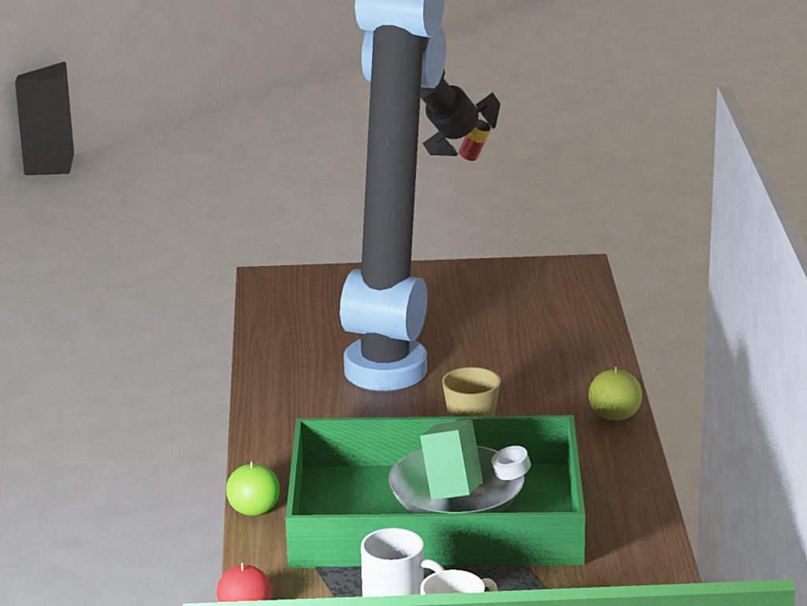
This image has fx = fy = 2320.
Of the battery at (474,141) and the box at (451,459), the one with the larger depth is the battery.
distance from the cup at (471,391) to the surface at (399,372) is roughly 0.4 feet
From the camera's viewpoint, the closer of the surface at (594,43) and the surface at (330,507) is the surface at (330,507).
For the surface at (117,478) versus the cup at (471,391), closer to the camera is the cup at (471,391).
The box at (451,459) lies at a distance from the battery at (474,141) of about 2.6 feet.
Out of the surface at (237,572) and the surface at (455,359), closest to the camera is the surface at (237,572).
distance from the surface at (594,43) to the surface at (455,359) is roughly 10.6 feet
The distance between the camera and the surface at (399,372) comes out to 11.1 feet.
